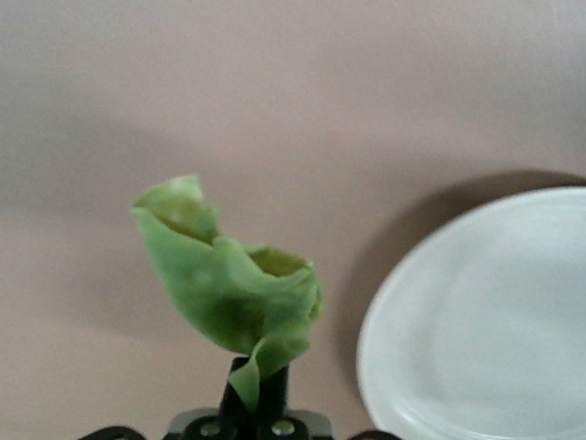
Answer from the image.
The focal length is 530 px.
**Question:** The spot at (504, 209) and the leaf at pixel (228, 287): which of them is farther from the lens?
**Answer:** spot at (504, 209)

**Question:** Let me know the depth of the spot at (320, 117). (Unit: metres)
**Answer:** 0.261

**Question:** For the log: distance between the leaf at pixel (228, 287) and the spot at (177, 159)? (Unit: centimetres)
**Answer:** 15.7

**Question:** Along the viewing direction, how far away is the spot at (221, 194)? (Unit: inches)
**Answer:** 11.1

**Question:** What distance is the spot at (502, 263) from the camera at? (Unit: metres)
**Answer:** 0.276

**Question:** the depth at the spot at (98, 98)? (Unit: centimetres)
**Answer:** 26.5

